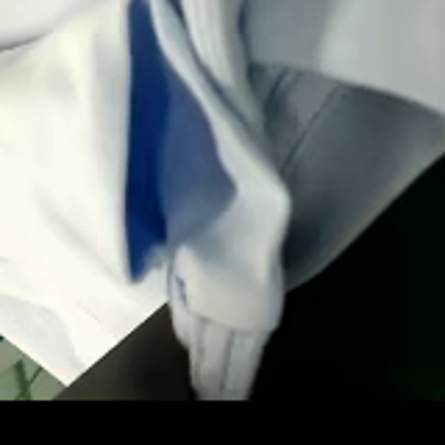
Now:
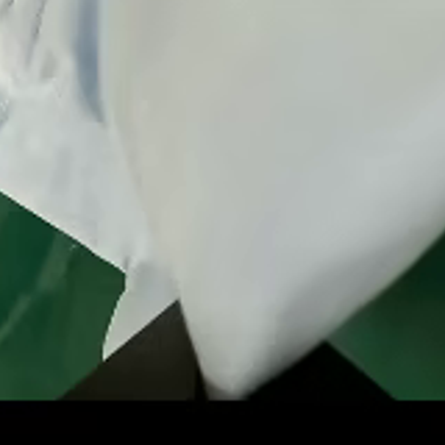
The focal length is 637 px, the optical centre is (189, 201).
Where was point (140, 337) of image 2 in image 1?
on the gripper
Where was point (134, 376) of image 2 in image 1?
on the gripper
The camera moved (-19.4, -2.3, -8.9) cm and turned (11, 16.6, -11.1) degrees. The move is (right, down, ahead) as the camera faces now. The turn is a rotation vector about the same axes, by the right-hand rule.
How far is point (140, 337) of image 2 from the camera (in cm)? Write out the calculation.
In image 1: it moves with the camera, so can't triangulate
Estimated depth ~ 12.7 cm
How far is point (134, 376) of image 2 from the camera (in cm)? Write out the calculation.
In image 1: it moves with the camera, so can't triangulate
Estimated depth ~ 11.2 cm
